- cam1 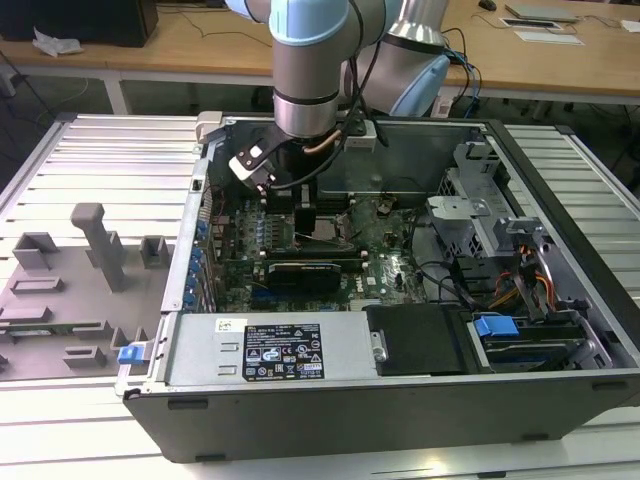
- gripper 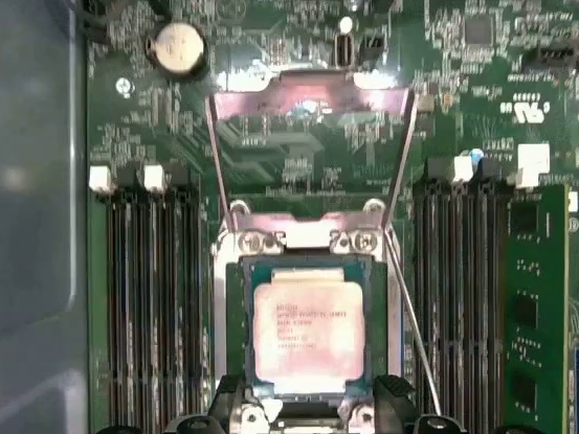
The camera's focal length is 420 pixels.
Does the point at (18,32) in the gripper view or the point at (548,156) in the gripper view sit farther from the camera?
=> point at (548,156) in the gripper view
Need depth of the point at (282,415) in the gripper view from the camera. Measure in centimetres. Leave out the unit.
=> 16.5
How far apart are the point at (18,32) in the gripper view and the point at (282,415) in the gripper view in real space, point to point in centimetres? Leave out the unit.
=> 16.6
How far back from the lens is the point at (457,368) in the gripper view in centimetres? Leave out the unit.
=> 16.6
